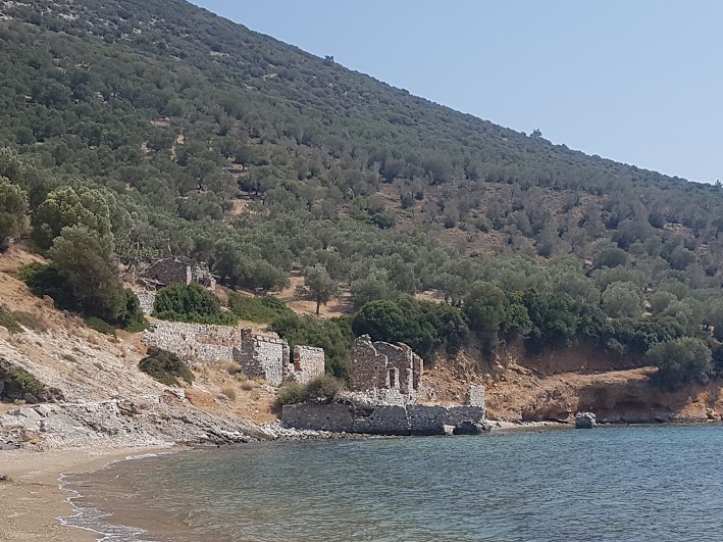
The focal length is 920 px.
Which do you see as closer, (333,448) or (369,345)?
(333,448)

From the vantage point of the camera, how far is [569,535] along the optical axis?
1657 cm

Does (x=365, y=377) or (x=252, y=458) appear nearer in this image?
(x=252, y=458)

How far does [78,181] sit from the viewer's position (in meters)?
63.4

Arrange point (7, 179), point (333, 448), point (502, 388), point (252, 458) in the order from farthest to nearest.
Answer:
point (502, 388) → point (7, 179) → point (333, 448) → point (252, 458)

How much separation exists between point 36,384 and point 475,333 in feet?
108

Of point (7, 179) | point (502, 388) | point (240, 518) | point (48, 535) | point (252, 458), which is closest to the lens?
point (48, 535)

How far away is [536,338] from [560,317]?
2212 millimetres

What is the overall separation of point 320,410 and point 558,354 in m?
22.6

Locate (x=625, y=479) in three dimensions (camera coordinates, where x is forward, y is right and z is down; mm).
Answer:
(27045, 8068, 6354)

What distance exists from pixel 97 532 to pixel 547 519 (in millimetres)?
8845

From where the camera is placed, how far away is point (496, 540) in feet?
52.4

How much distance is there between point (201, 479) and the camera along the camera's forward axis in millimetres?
26048

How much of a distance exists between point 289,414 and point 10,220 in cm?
1651

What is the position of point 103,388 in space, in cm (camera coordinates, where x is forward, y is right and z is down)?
(4004, -1084, 505)

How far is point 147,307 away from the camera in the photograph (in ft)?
163

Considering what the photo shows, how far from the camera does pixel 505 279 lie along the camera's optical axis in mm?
70407

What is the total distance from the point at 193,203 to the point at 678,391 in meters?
39.4

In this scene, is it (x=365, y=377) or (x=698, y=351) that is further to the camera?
(x=698, y=351)

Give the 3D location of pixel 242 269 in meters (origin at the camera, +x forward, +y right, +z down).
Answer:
(60.14, -7.52, 0.02)

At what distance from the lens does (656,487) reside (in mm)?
24684

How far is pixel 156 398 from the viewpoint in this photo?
41.8 metres

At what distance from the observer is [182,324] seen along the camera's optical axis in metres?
49.2
